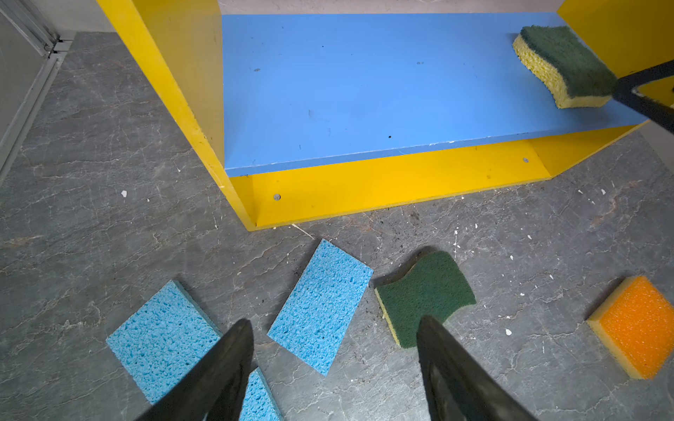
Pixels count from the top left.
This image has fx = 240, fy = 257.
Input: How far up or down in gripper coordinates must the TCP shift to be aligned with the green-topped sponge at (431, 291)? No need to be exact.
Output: The gripper should go 13 centimeters down.
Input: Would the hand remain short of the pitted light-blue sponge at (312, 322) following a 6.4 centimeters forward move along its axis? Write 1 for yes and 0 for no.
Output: 1
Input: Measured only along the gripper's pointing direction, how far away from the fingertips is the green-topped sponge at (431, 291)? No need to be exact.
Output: I'd say 15 centimeters.
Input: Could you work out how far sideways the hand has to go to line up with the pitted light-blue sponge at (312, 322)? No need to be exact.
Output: Best guess: 3 centimeters to the left.
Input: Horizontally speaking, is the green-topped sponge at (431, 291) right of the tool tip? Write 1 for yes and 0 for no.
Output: 1
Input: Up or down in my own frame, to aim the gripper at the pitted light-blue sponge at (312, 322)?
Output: Shift down.
